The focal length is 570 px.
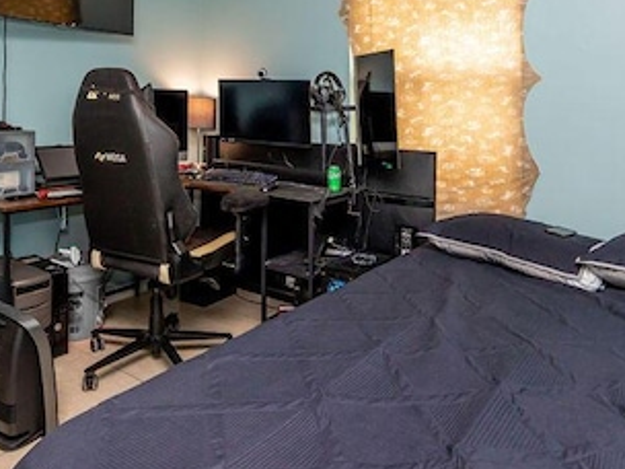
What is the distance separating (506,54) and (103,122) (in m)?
2.00

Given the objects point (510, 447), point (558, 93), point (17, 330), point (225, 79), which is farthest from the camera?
point (225, 79)

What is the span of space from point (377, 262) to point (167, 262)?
1234mm

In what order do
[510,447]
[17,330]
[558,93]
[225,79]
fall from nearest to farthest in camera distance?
[510,447] < [17,330] < [558,93] < [225,79]

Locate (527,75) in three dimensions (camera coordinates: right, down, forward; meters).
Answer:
(1.06, -0.81, 2.83)

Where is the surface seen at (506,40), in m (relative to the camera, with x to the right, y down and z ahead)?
(0.98, -1.00, 2.85)

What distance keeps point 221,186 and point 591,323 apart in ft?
6.46

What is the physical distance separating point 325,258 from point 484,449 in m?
2.14

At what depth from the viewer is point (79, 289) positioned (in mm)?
2967

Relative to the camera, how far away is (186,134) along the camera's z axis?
3.76 m

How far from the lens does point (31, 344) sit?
208cm

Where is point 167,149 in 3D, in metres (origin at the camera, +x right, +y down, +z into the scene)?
(-0.60, -0.36, 2.29)

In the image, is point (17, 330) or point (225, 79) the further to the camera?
point (225, 79)

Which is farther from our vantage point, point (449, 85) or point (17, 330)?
point (449, 85)

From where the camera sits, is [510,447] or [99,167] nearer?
[510,447]

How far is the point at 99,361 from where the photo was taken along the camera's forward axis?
8.65 feet

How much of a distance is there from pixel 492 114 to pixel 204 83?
84.2 inches

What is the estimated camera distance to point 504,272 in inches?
92.0

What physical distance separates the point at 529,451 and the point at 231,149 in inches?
116

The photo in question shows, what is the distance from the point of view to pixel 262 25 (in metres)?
3.70

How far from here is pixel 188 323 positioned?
332cm

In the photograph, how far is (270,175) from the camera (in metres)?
3.37

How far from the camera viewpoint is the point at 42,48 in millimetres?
3065
